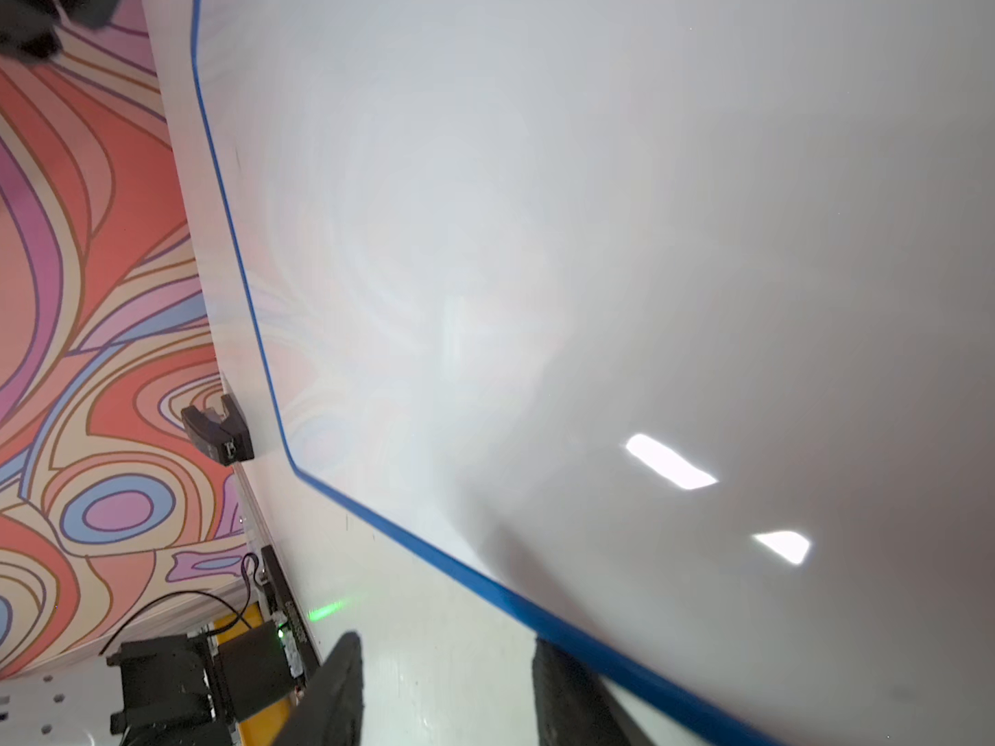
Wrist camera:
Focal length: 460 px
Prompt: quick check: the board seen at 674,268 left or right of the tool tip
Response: Easy: right.

